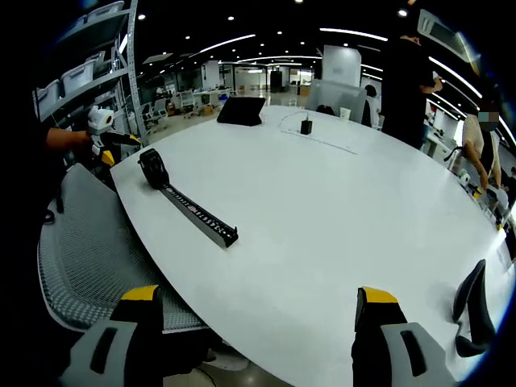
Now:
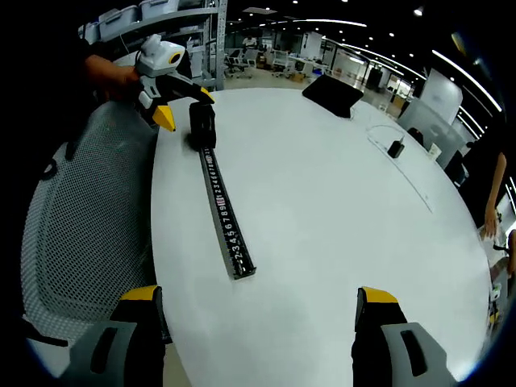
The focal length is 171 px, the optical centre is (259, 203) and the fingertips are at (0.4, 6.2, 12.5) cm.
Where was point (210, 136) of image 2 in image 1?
[164, 176]
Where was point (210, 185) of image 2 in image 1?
[181, 204]
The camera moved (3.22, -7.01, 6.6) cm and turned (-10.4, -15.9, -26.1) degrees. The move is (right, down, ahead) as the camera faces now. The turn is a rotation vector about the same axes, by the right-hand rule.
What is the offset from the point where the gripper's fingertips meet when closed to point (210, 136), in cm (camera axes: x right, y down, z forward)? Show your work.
Same point in image 1: (164, 176)
Lens distortion: too large to triangulate
Estimated depth ≈ 28.5 cm
Right of the camera ≈ -8.9 cm
Down from the camera ≈ -12.1 cm
Offset = (right, down, depth) - fingertips = (-8.9, -12.1, 28.5) - (0.4, 6.2, 12.5) = (-9.3, -18.3, 16.0) cm
If I closed now, would that point be between the fingertips? no
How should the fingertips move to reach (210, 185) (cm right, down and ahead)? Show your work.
Same point in image 1: (181, 204)
Lens distortion: too large to triangulate
Estimated depth ≈ 23.6 cm
Right of the camera ≈ -7.0 cm
Down from the camera ≈ -2.5 cm
Offset = (right, down, depth) - fingertips = (-7.0, -2.5, 23.6) - (0.4, 6.2, 12.5) = (-7.4, -8.7, 11.1) cm
If I closed now, would that point be between the fingertips? no
